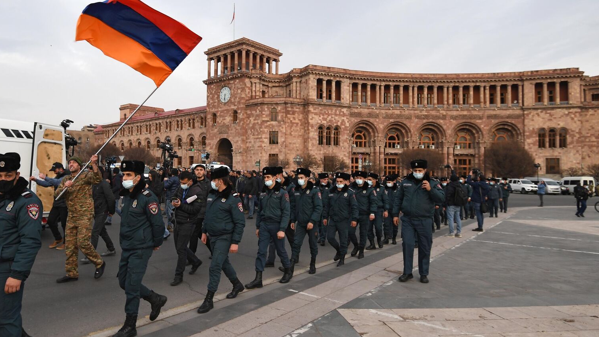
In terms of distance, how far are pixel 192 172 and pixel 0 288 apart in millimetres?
4336

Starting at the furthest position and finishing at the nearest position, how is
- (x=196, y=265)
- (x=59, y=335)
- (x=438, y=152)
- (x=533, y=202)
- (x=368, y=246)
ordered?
(x=438, y=152) > (x=533, y=202) > (x=368, y=246) > (x=196, y=265) > (x=59, y=335)

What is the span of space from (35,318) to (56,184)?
13.2 ft

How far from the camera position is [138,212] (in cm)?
426

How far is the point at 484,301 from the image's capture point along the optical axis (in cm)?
551

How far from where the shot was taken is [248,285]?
5.89m

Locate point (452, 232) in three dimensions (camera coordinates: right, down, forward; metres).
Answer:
(5.14, 2.18, 12.46)

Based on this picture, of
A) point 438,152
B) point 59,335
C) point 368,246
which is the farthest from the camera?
point 438,152

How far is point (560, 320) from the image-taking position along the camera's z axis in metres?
4.84

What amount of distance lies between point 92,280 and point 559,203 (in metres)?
31.1

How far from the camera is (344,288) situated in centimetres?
601

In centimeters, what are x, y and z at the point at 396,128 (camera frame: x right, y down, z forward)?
(1376, -566, 5239)

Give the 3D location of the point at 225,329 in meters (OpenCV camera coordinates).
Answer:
(-0.90, 1.95, 4.17)

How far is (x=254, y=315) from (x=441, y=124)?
170 ft

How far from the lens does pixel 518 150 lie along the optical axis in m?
46.4

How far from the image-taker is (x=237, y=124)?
49452 millimetres

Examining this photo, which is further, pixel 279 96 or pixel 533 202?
pixel 279 96

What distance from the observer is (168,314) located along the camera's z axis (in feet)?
15.2

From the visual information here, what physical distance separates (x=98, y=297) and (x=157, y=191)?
6.57 meters

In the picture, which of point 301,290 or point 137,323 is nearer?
point 137,323

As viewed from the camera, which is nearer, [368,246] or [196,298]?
[196,298]

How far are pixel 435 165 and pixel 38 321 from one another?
4748 centimetres

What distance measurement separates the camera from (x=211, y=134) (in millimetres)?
52213
